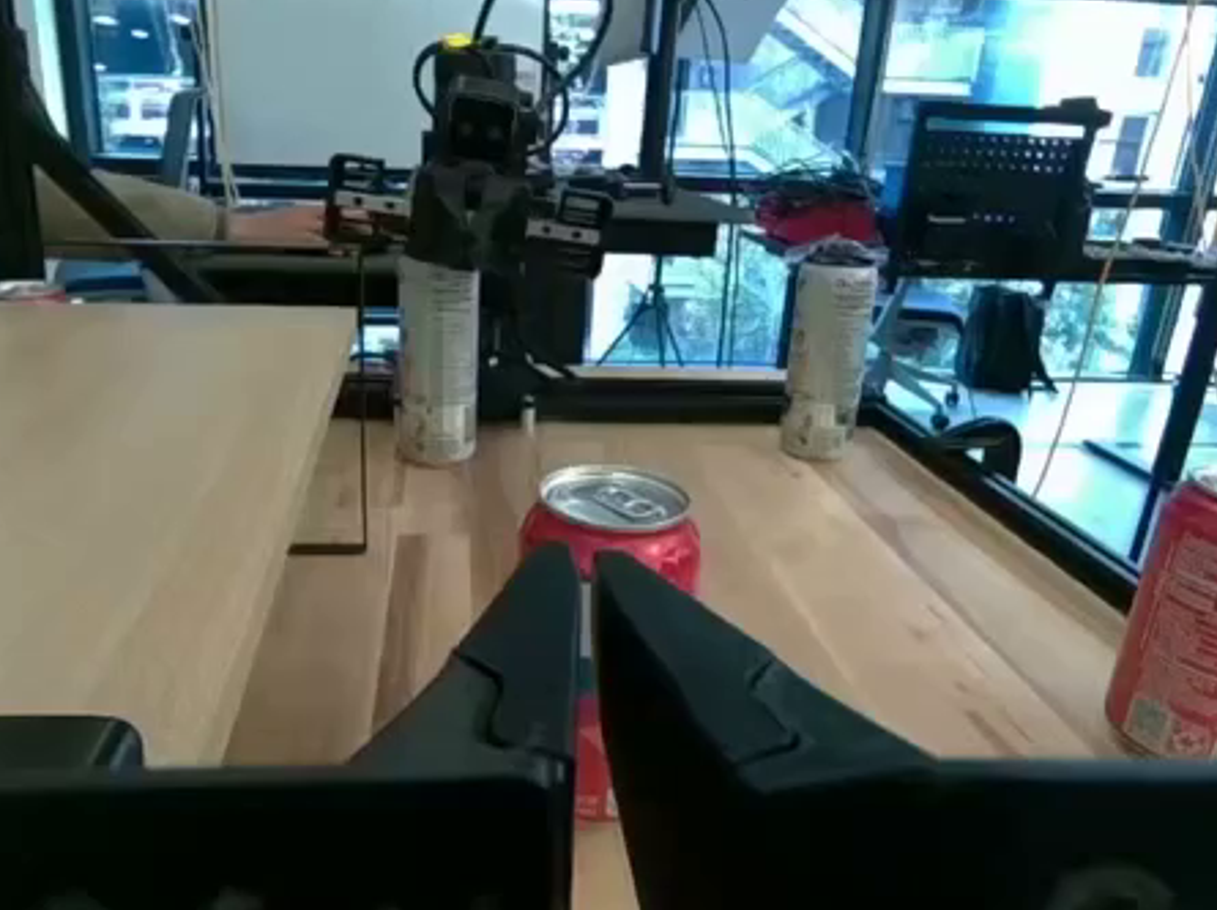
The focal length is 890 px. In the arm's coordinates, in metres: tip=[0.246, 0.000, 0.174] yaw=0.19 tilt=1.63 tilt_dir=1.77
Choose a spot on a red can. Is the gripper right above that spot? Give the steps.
Red can: pixel (608, 506)
Where the gripper would land: (578, 881)
Offset right in the image ~ 0.023 m
Offset up in the image ~ 0.182 m
Image right, in the arm's axes = (cos(yaw), sin(yaw)) = (cos(0.19), sin(0.19)) = (0.982, 0.189)
Image up, in the arm's axes = (-sin(yaw), cos(yaw)) = (-0.189, 0.982)
Move = offset right * image right + offset up * image up = 0.023 * (0.982, 0.189) + 0.182 * (-0.189, 0.982) = (-0.012, 0.183) m
Goal = tip + move = (0.246, 0.000) + (-0.012, 0.183) = (0.234, 0.183) m
Length of the move = sqrt((-0.012)**2 + 0.183**2) = 0.183 m
Lined up (within 0.02 m)? 0.183 >= 0.02, so no
